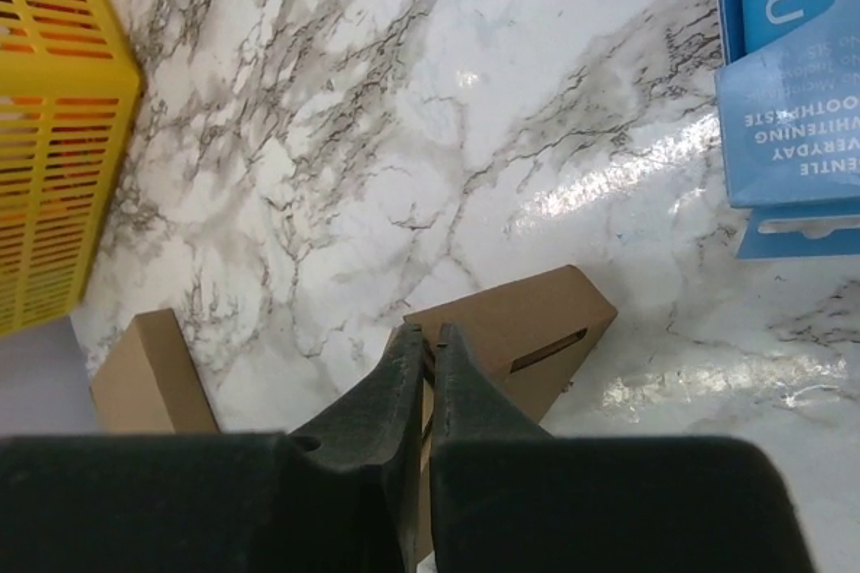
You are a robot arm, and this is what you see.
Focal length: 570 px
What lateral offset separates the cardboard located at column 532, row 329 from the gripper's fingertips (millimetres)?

right: 29

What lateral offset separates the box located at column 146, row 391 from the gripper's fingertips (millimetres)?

left: 248

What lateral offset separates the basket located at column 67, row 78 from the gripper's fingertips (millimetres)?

left: 254

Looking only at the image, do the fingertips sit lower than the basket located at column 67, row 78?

yes

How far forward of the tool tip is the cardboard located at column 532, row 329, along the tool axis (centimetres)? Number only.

1.5

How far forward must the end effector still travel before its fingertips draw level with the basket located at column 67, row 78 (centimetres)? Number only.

25.7

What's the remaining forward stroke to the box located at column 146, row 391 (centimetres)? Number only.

13.8

